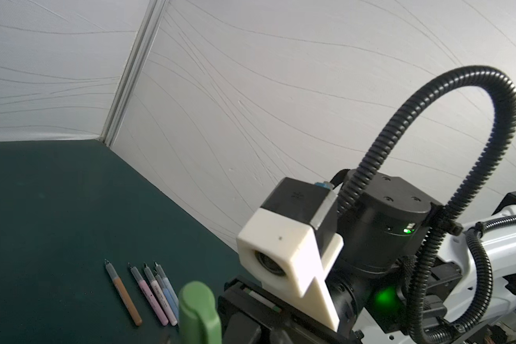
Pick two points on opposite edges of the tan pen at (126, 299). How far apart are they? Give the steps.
Actual size ≈ 12.1 cm
Edge pixels: (105, 260), (140, 324)
Size in the image = sqrt((140 - 105)^2 + (324 - 260)^2) = 73 px
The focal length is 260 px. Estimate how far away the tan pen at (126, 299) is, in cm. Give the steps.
Distance from the camera = focal length * actual size / size in the image = 260 * 12.1 / 73 = 43.1 cm
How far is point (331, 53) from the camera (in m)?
0.595
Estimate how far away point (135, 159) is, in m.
0.826
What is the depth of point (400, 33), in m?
0.546
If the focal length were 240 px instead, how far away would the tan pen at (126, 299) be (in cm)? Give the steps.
Distance from the camera = focal length * actual size / size in the image = 240 * 12.1 / 73 = 39.8 cm
